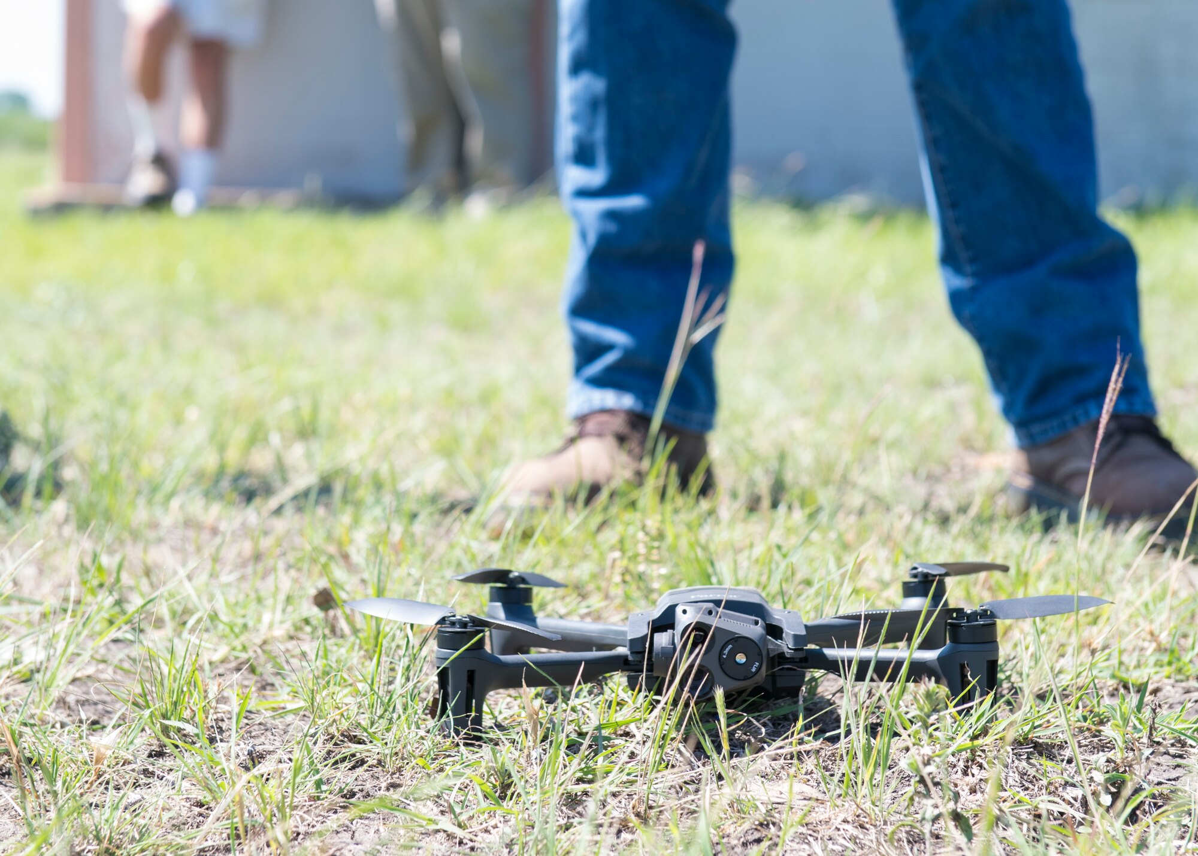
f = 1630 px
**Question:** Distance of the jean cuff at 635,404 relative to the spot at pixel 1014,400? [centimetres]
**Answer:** 39.6

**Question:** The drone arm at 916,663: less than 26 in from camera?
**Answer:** Nope

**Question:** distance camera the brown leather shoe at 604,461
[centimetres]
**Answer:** 167.3

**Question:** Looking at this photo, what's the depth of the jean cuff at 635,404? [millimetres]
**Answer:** 1709

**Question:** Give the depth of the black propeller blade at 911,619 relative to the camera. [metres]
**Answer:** 1.255

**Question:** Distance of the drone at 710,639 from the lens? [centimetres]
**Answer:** 116.8

